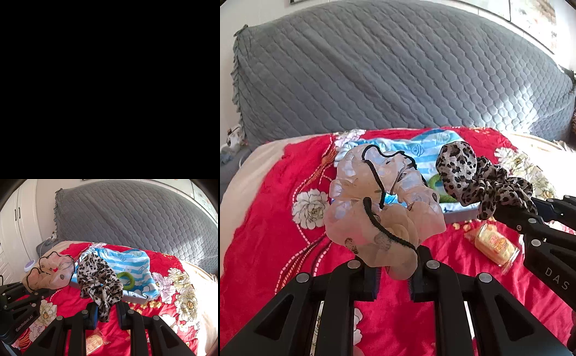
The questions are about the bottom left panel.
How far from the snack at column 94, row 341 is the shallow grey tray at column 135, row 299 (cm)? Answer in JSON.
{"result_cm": 16.6}

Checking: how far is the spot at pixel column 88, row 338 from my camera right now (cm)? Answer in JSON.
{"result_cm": 15.4}

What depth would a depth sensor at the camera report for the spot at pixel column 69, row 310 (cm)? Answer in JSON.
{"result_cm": 23.6}

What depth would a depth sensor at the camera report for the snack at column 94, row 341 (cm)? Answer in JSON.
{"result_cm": 15.2}

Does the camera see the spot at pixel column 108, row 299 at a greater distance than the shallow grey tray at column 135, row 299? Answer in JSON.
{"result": false}

